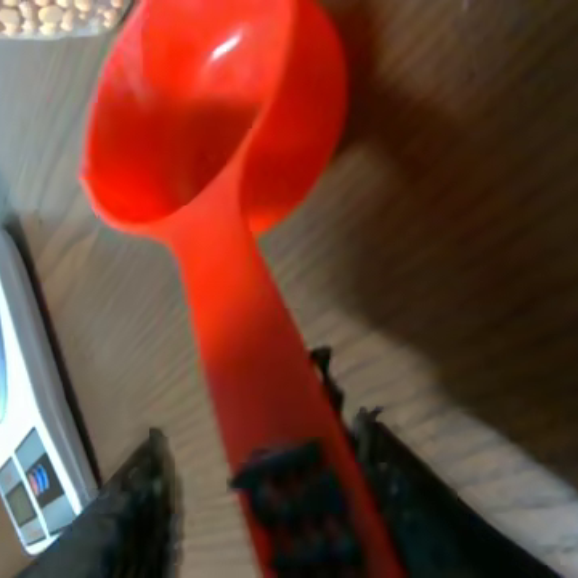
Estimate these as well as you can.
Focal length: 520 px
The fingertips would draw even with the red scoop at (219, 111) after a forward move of 6.3 cm.
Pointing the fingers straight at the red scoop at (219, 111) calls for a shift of 0.7 cm left and 5.7 cm up.
